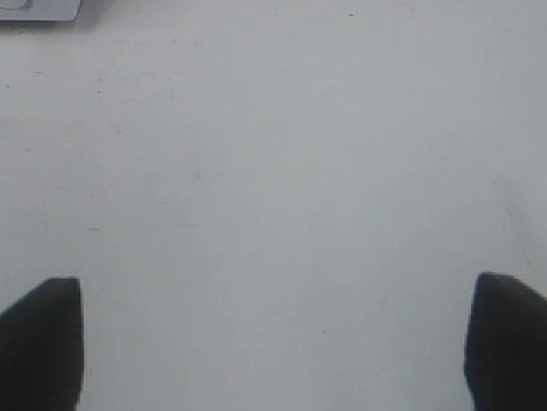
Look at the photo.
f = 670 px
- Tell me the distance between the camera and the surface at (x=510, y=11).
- 0.550 metres
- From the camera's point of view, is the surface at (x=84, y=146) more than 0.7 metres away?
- no
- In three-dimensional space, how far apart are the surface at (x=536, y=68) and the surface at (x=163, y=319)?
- 0.340 metres
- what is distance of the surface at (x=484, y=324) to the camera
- 0.115 metres
